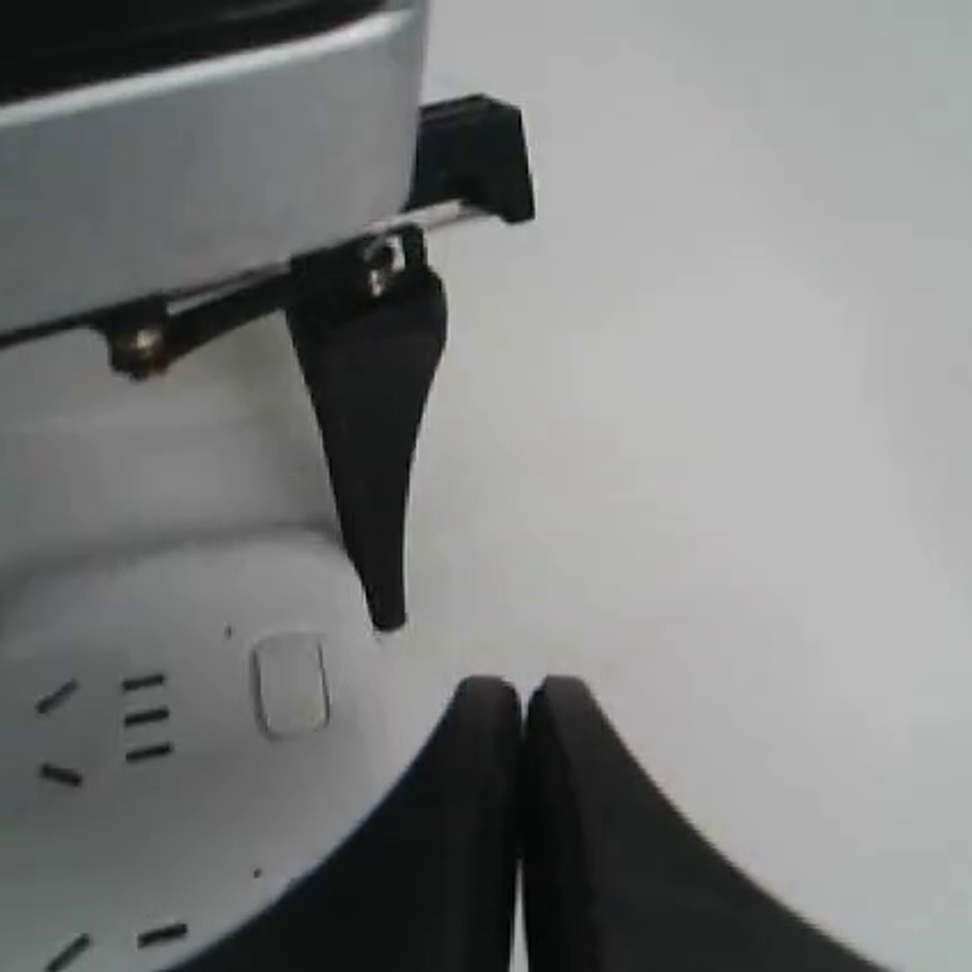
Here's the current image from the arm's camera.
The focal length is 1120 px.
Question: Report the longest visible dimension of the end switch. [meters]
Answer: 0.02

Question: Tell me the distance between the camera and the end switch. [meters]
Answer: 0.21

